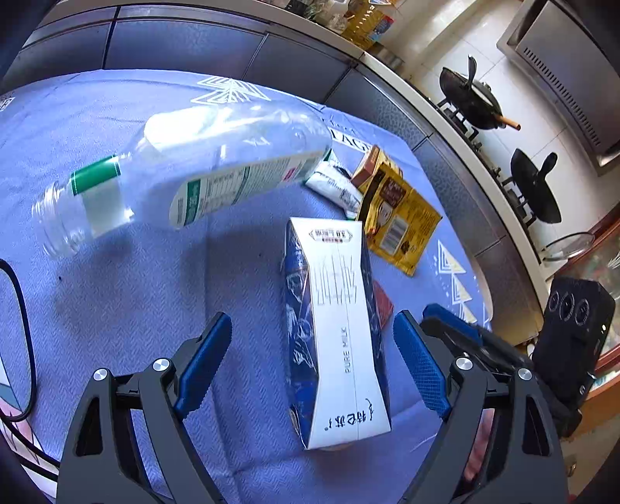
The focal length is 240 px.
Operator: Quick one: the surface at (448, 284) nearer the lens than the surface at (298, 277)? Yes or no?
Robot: no
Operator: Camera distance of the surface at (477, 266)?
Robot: I'd estimate 51.6 centimetres.
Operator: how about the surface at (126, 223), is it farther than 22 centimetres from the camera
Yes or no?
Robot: no
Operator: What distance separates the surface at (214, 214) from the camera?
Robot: 15.3 centimetres from the camera.
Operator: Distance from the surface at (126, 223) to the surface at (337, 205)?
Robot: About 18.4 centimetres.
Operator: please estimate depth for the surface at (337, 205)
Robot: The depth is 23.1 centimetres.
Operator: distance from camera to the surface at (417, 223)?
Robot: The surface at (417, 223) sits about 23.7 centimetres away.
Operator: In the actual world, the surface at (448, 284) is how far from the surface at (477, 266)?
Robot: Looks like 33.3 centimetres.
